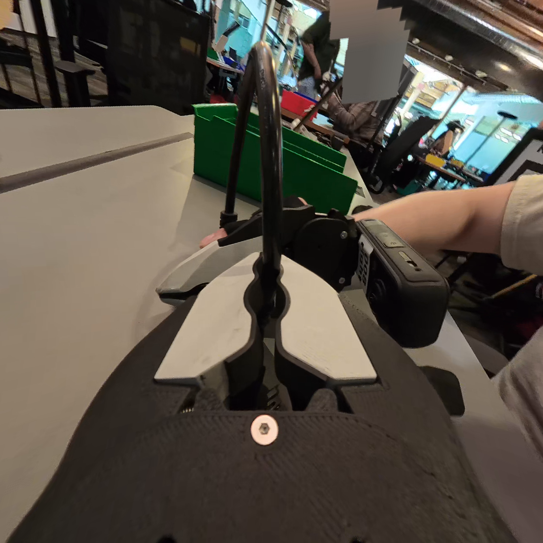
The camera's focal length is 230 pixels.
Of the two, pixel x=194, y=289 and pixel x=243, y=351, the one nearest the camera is pixel x=243, y=351.
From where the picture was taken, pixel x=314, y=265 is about 178 mm away.
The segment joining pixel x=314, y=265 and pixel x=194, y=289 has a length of 93 mm.
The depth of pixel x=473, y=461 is 193 mm.
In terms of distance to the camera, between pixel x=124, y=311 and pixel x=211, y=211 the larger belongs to pixel x=211, y=211.
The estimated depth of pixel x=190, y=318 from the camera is 84 mm.
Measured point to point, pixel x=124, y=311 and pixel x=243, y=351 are 156 mm apart.
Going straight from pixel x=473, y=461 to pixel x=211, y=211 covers 391 mm.
